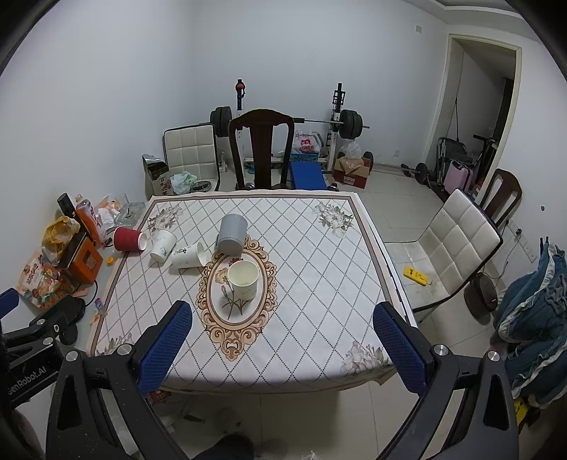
- How much distance lies between the spot at pixel <193, 115> and the spot at pixel <336, 102>, point to point in feet? Roughly is fine. Use a full sentence.
- The real-world distance between the spot at pixel <193, 115> and the spot at pixel <336, 102> is approximately 5 ft.
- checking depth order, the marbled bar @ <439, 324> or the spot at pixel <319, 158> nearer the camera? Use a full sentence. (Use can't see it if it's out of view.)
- can't see it
- The spot at pixel <384, 99> is how far from the camera in feet? Roughly is fine. Use a full sentence.
- The estimated depth of the spot at pixel <384, 99> from the camera is 7 ft.
- Can you tell if the cream paper cup @ <243, 279> is closer to the camera than the spot at pixel <325, 292>? Answer yes or no. (Use can't see it if it's out of view.)
- Yes.
- Check whether the distance from the camera to the grey mug @ <231, 234> is below 0.81 ft. Answer yes or no. (Use can't see it if it's out of view.)
- No.
- Give a pixel on the barbell rack, and its distance along the optical axis in feet. (Use can't see it if it's out of view.)
- <337, 105>, 6 ft
